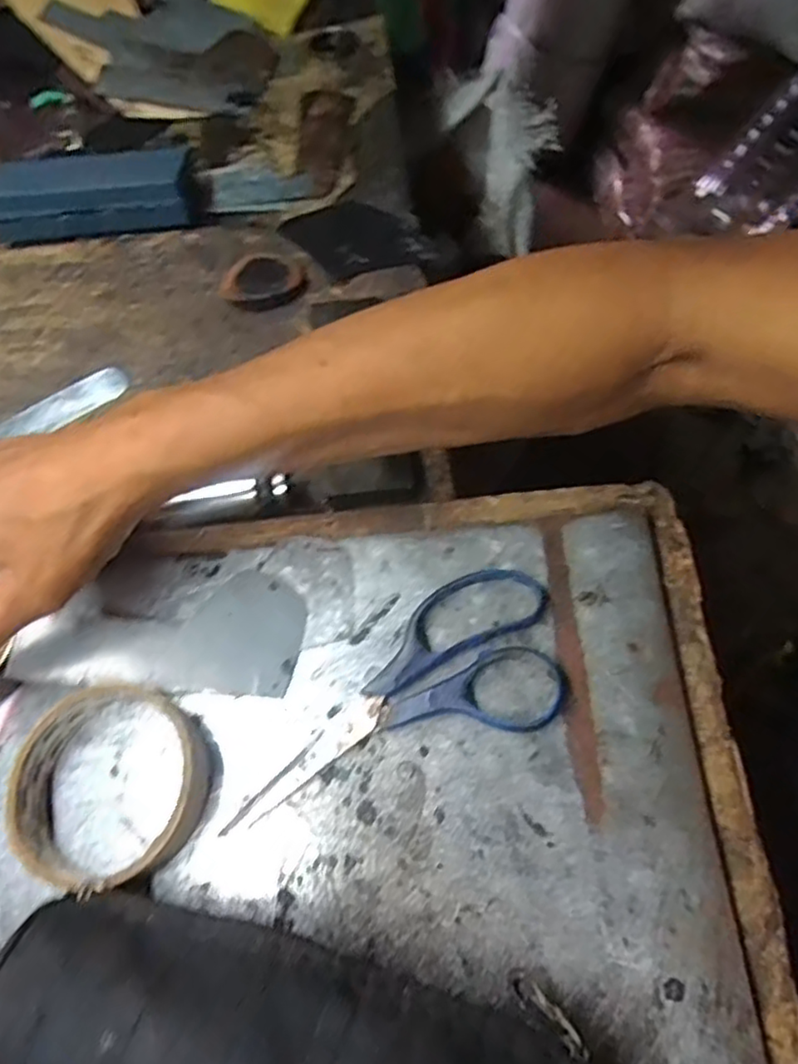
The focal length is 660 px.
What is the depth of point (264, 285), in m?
0.461
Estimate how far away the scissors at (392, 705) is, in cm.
30.9
